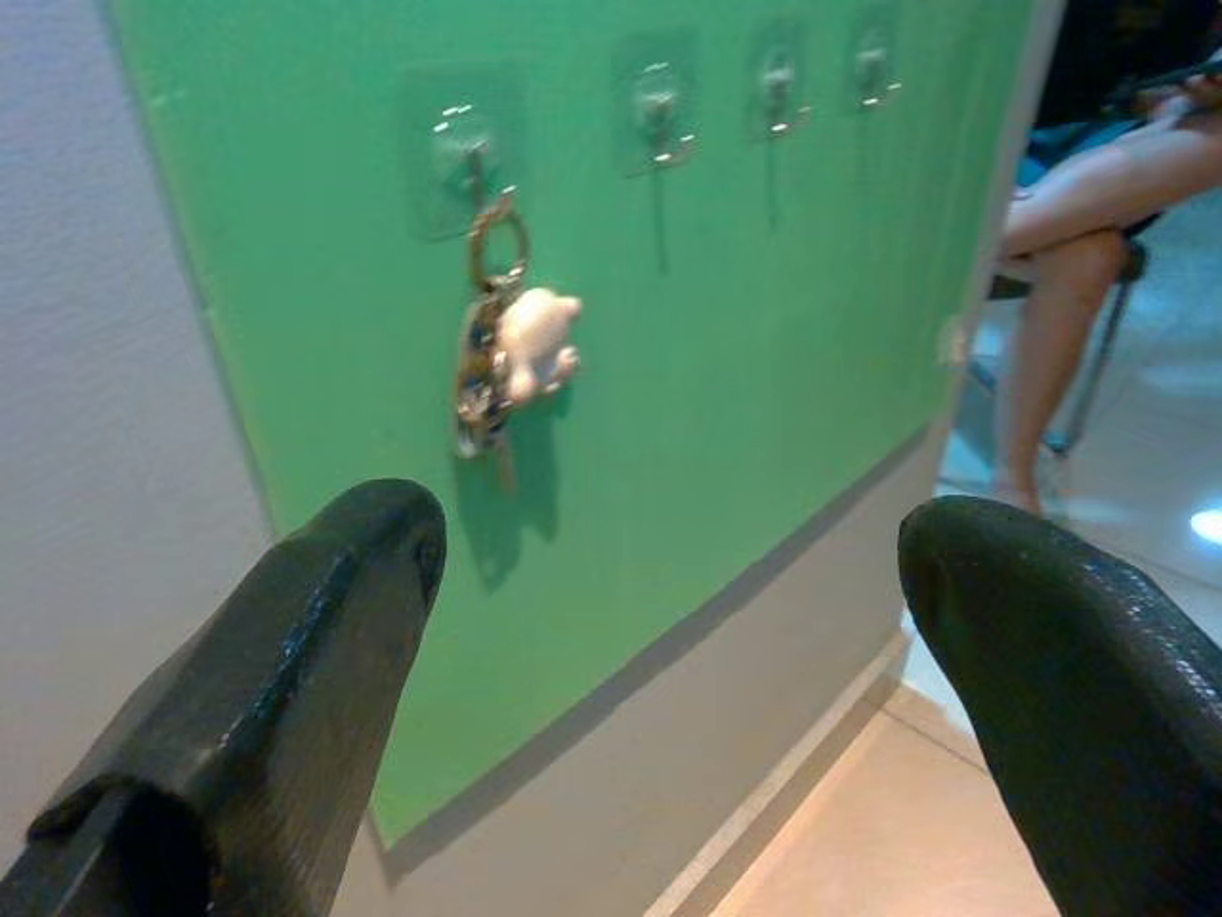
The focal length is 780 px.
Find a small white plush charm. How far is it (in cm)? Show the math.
Pixel: (531, 329)
Endpoints: (536, 395), (540, 290)
Size in the image = sqrt((540 - 536)**2 + (395 - 290)**2) = 105 px
Actual size ~ 3.8 cm
Distance = focal length * actual size / size in the image = 780 * 3.8 / 105 = 28.2 cm
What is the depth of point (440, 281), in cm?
26.9
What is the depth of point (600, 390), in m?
0.35
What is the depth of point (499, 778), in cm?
42.8
